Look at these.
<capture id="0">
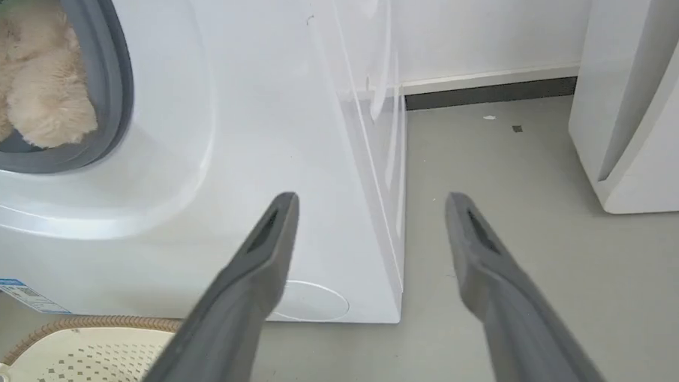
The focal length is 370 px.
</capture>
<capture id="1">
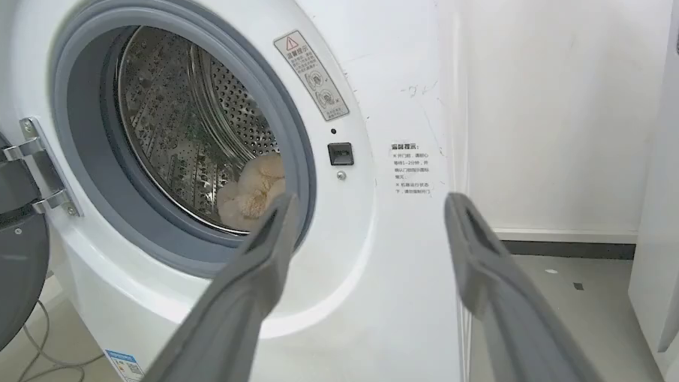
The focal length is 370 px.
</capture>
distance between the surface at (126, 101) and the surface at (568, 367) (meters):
0.61
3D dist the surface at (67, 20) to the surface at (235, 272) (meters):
0.44
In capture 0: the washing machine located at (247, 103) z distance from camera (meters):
0.25
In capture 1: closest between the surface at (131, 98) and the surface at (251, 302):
surface at (251, 302)
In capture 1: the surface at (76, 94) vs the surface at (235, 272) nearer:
surface at (235, 272)
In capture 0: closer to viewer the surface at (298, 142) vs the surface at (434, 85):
surface at (298, 142)
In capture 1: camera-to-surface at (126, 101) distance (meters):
0.54
